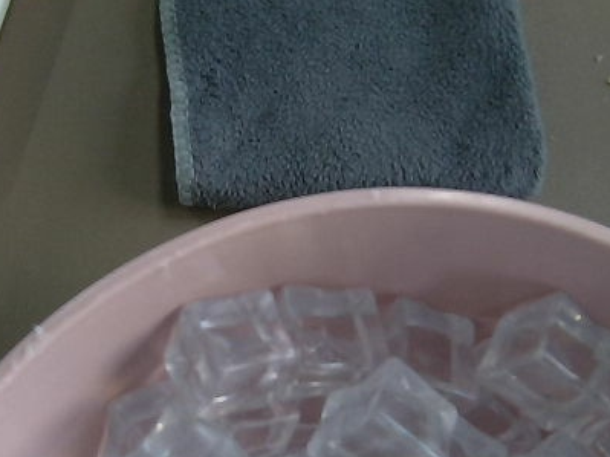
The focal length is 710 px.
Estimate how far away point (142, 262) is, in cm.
13.0
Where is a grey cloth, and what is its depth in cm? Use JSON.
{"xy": [321, 75], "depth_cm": 23.8}
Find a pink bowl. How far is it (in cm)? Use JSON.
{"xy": [471, 254], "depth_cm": 14.9}
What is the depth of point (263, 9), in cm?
24.3
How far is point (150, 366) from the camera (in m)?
0.166
